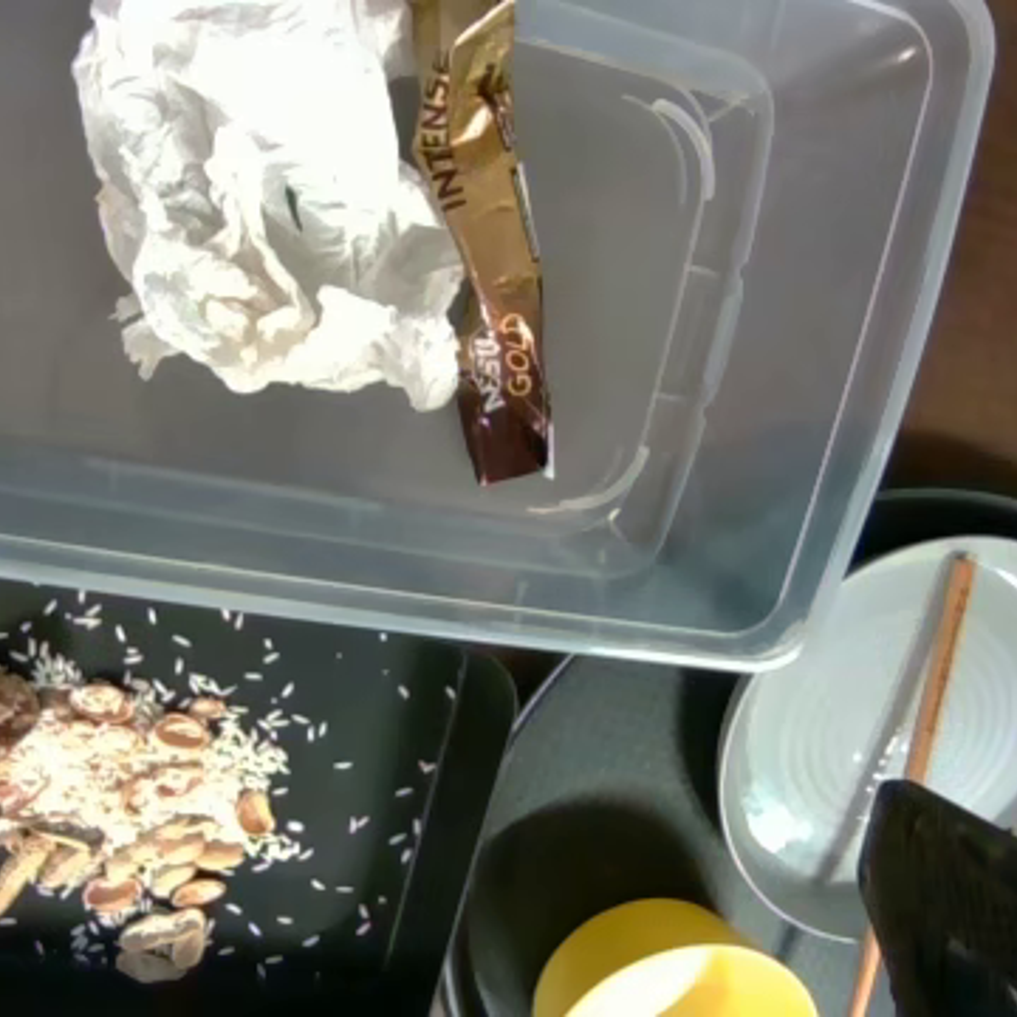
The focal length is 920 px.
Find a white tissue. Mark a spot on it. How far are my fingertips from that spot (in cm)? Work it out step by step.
Where the fingertips would meet: at (417, 835), depth ≈ 9.5 cm
White tissue: at (269, 196), depth ≈ 28.3 cm
Ahead = object depth - fingertip depth = 28.3 - 9.5 = 18.8 cm
Right of the fingertips ≈ -4.8 cm
Down from the fingertips ≈ -13.1 cm
Distance = sqrt(ahead^2 + right^2 + down^2) = sqrt(18.8^2 + (-4.8)^2 + (-13.1)^2) = 23.4 cm
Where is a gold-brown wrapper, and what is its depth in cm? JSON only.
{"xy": [473, 255], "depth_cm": 28.7}
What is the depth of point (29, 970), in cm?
36.2
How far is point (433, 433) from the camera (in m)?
0.332
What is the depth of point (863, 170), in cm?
26.0
